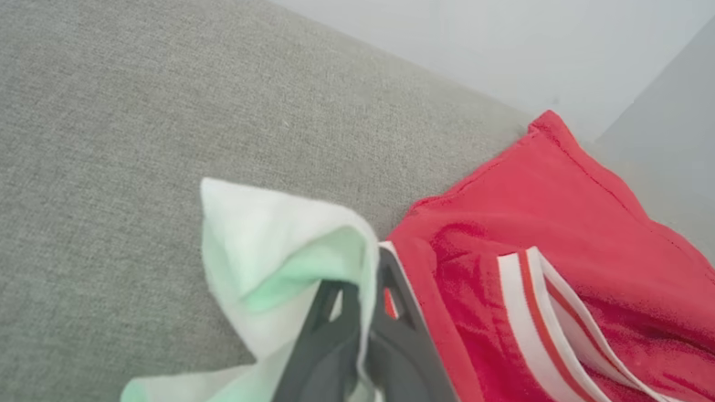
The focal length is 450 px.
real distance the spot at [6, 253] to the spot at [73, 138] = 5.2 centimeters
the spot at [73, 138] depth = 17.1 centimeters
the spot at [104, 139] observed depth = 17.7 centimeters
